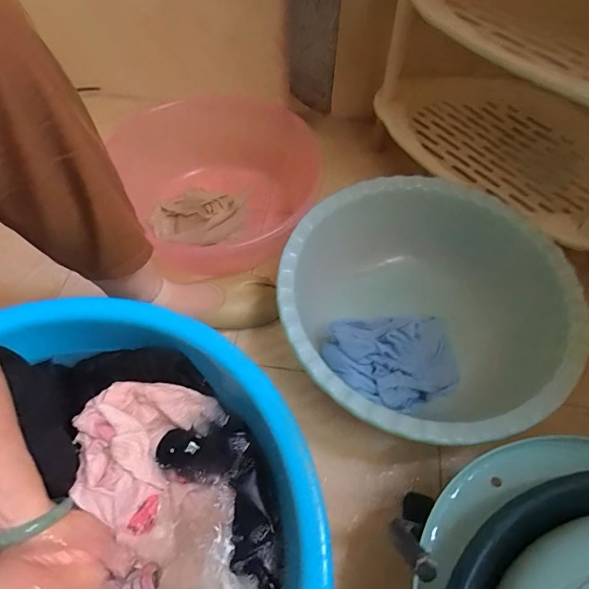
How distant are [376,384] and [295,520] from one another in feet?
0.647

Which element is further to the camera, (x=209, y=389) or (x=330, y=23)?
(x=330, y=23)

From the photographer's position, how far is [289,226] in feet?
1.901

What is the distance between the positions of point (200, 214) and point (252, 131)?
0.779 ft

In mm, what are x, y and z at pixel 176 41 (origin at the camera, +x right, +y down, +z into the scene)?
(-234, -505, 797)

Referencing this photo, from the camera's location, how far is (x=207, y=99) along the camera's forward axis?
84.0cm

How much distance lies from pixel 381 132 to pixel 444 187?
33.9cm

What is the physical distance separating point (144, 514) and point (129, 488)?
2.9 cm

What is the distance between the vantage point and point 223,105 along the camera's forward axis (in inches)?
32.60

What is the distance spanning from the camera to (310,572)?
331 millimetres

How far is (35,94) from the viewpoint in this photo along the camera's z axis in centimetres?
26.9

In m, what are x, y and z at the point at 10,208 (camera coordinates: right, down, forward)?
(-0.234, -0.070, 0.331)

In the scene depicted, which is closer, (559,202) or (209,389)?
(209,389)

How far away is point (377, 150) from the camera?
35.92 inches

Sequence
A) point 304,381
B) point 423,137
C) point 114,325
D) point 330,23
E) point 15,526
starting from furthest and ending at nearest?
point 423,137 > point 330,23 > point 304,381 > point 114,325 > point 15,526

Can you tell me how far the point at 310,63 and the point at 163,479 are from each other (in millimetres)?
700

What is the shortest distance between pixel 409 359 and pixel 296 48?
589mm

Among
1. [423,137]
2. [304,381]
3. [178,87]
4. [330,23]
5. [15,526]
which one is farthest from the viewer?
[178,87]

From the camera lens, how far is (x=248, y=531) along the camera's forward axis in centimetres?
38.9

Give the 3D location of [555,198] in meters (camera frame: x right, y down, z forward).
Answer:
(0.418, -0.154, 0.632)

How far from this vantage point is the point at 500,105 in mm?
753

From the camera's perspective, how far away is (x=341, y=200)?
0.591 m

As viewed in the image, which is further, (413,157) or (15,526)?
(413,157)
